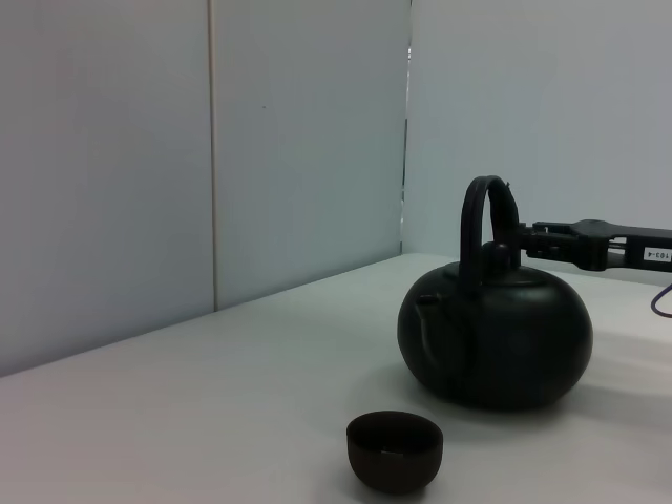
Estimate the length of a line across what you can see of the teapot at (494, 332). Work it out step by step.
Physical size ≈ 13.4 cm
Endpoints: (454, 402), (551, 236)
Size in pixels = sqrt((551 - 454)^2 + (402 - 236)^2) = 192 px
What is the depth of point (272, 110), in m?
0.692
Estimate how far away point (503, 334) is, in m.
0.400
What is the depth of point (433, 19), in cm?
90.6
